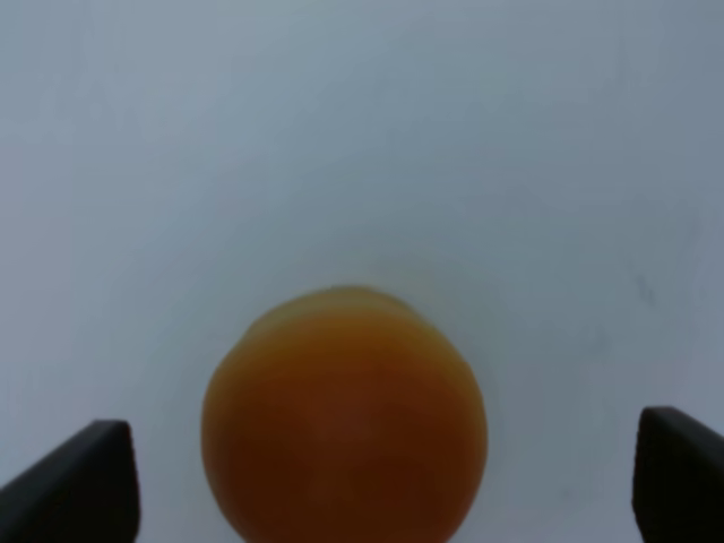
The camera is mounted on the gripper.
How long is a straight line from the fingertips to the red fruit at pixel (345, 413)?

From the end effector fingertips to the red fruit at pixel (345, 413) it is 13 mm.

